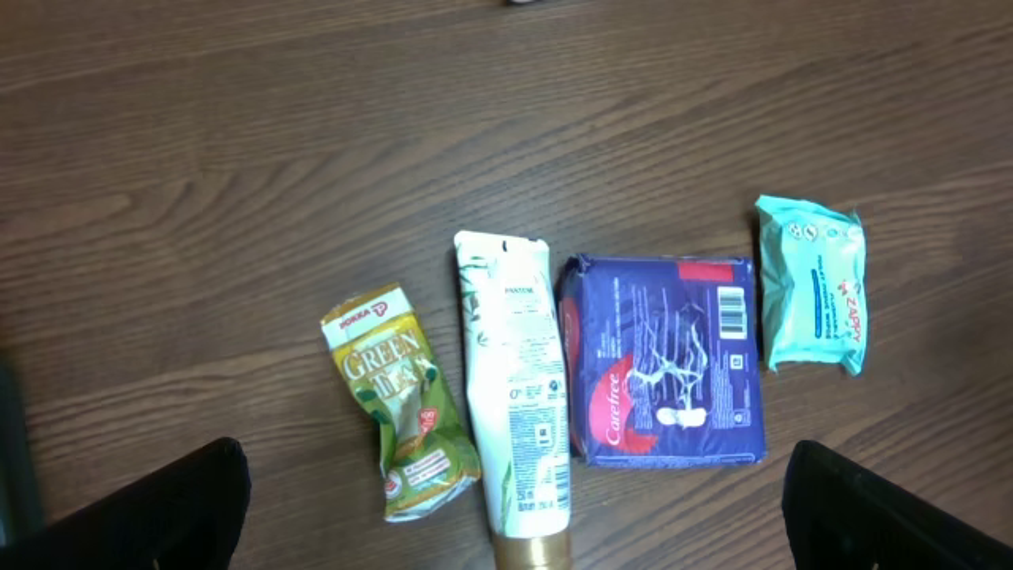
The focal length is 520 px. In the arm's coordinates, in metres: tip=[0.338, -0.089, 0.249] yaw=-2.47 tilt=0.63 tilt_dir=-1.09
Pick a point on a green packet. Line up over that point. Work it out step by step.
Green packet: at (377, 345)
Spot straight below the gripper: (455, 400)
Gap right in the image ~ -0.046 m
Gap up in the image ~ 0.032 m
Image right, in the arm's axes = (cos(yaw), sin(yaw)) = (cos(-2.47), sin(-2.47)) = (-0.783, -0.622)
Image up, in the arm's axes = (-sin(yaw), cos(yaw)) = (0.622, -0.783)
Move = gap right * image right + gap up * image up = -0.046 * (-0.783, -0.622) + 0.032 * (0.622, -0.783) = (0.056, 0.004) m
Goal = tip + move = (0.338, -0.089) + (0.056, 0.004) = (0.394, -0.085) m
Length of the move = sqrt(0.056**2 + 0.004**2) = 0.056 m
Lined up before moving (within 0.02 m)? 0.056 >= 0.02, so no
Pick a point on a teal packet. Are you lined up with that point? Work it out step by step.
Teal packet: at (811, 236)
Spot straight below the gripper: (455, 400)
Gap right in the image ~ 0.253 m
Gap up in the image ~ 0.116 m
Image right, in the arm's axes = (cos(yaw), sin(yaw)) = (cos(-2.47), sin(-2.47)) = (-0.783, -0.622)
Image up, in the arm's axes = (-sin(yaw), cos(yaw)) = (0.622, -0.783)
Move = gap right * image right + gap up * image up = 0.253 * (-0.783, -0.622) + 0.116 * (0.622, -0.783) = (-0.126, -0.248) m
Goal = tip + move = (0.338, -0.089) + (-0.126, -0.248) = (0.212, -0.337) m
Length of the move = sqrt((-0.126)**2 + (-0.248)**2) = 0.278 m
Lined up (within 0.02 m)? 0.278 >= 0.02, so no
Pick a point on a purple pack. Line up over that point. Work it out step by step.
Purple pack: at (656, 311)
Spot straight below the gripper: (455, 400)
Gap right in the image ~ 0.119 m
Gap up in the image ~ 0.055 m
Image right, in the arm's axes = (cos(yaw), sin(yaw)) = (cos(-2.47), sin(-2.47)) = (-0.783, -0.622)
Image up, in the arm's axes = (-sin(yaw), cos(yaw)) = (0.622, -0.783)
Move = gap right * image right + gap up * image up = 0.119 * (-0.783, -0.622) + 0.055 * (0.622, -0.783) = (-0.059, -0.117) m
Goal = tip + move = (0.338, -0.089) + (-0.059, -0.117) = (0.279, -0.206) m
Length of the move = sqrt((-0.059)**2 + (-0.117)**2) = 0.131 m
Lined up before moving (within 0.02 m)? 0.131 >= 0.02, so no
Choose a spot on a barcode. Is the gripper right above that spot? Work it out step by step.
Barcode: at (733, 323)
Spot straight below the gripper: (455, 400)
Gap right in the image ~ 0.170 m
Gap up in the image ~ 0.049 m
Image right, in the arm's axes = (cos(yaw), sin(yaw)) = (cos(-2.47), sin(-2.47)) = (-0.783, -0.622)
Image up, in the arm's axes = (-sin(yaw), cos(yaw)) = (0.622, -0.783)
Move = gap right * image right + gap up * image up = 0.170 * (-0.783, -0.622) + 0.049 * (0.622, -0.783) = (-0.103, -0.144) m
Goal = tip + move = (0.338, -0.089) + (-0.103, -0.144) = (0.235, -0.233) m
Length of the move = sqrt((-0.103)**2 + (-0.144)**2) = 0.177 m
Lined up (within 0.02 m)? 0.177 >= 0.02, so no
